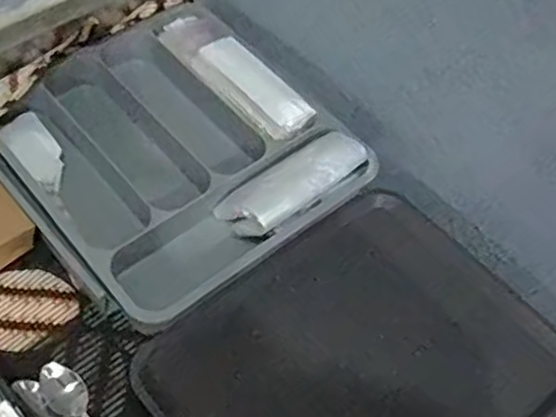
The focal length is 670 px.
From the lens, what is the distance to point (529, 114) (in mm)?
691

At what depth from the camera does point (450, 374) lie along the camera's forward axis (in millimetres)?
674

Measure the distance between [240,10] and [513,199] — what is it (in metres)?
0.426

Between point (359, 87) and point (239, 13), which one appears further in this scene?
point (239, 13)

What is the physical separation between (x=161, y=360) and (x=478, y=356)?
0.309 metres

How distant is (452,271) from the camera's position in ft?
2.339

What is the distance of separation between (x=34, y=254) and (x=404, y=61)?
449 mm

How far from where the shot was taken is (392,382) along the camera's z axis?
0.665 metres

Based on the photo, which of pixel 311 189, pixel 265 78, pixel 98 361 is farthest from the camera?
pixel 265 78

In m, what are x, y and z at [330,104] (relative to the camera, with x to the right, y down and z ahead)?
(0.064, -0.131, 0.861)

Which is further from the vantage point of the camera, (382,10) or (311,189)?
(382,10)

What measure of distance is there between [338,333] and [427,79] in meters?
0.291

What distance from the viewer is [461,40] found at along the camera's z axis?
27.74 inches

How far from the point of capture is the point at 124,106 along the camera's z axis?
0.787m

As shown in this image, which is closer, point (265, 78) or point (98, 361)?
point (98, 361)

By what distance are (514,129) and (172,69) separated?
385 millimetres

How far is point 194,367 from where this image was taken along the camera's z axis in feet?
2.049

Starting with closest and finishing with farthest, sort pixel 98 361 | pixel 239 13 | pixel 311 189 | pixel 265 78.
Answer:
pixel 98 361, pixel 311 189, pixel 265 78, pixel 239 13

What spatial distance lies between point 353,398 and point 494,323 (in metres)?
0.162

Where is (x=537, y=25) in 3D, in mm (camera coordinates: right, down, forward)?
(232, -166, 644)

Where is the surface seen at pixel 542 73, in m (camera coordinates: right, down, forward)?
(0.241, -0.124, 0.656)

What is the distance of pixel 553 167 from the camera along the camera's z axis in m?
0.700

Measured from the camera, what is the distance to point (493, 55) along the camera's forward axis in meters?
0.686
